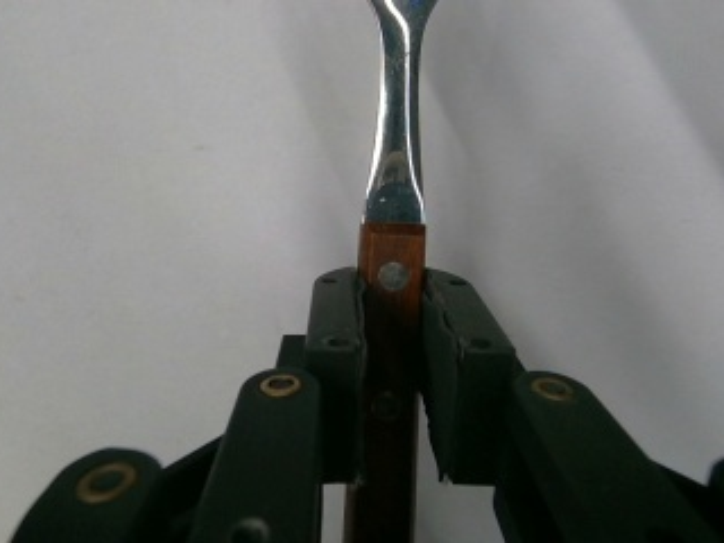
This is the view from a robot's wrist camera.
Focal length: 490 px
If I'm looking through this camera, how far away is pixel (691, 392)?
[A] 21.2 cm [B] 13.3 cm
B
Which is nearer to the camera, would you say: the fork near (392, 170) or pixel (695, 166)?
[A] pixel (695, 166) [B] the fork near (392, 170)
B
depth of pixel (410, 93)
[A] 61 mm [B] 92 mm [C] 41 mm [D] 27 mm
B
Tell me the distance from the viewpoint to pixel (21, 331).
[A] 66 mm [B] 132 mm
B
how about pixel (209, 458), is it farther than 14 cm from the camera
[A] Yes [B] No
B
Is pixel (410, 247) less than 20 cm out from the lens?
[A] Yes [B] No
A
